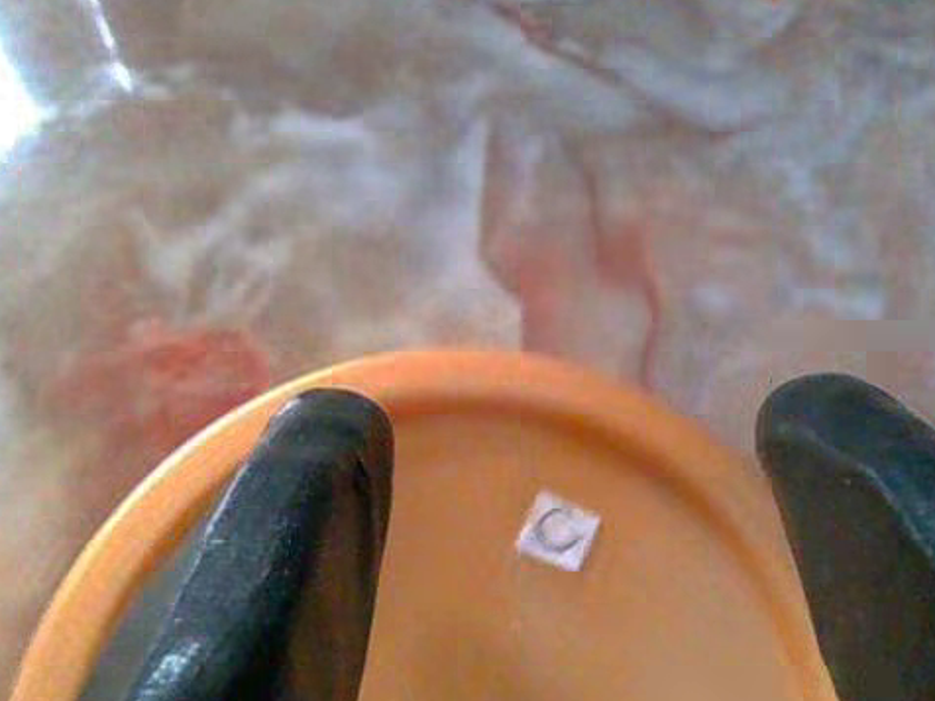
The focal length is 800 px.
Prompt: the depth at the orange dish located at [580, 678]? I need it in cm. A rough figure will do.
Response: 13 cm

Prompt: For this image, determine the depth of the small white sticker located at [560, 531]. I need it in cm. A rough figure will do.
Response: 14 cm

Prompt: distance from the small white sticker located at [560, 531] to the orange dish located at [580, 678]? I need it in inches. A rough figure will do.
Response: 1 in

